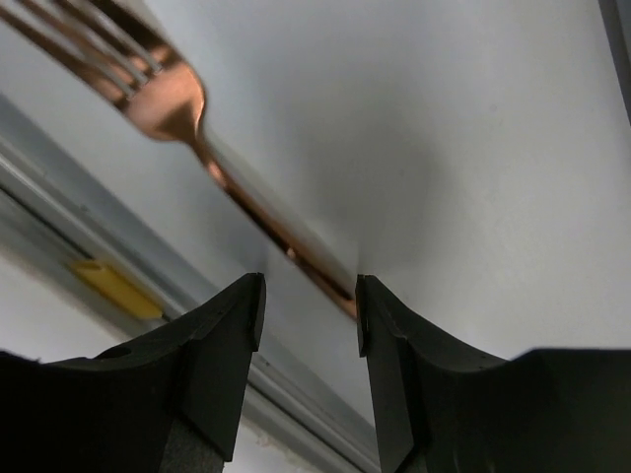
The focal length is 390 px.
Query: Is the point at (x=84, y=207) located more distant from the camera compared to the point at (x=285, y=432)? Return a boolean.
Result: false
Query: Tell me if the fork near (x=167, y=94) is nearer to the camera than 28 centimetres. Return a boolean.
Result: true
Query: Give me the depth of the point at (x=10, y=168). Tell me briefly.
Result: I'd say 13.0 centimetres.
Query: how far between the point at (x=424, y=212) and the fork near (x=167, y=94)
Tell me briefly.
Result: Around 9.1 centimetres.
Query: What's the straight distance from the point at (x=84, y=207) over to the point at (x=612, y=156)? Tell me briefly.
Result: My estimate is 18.2 centimetres.
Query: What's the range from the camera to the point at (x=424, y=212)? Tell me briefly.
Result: The point at (x=424, y=212) sits about 13.7 centimetres away.
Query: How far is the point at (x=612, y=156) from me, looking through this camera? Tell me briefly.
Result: 12.5 centimetres.
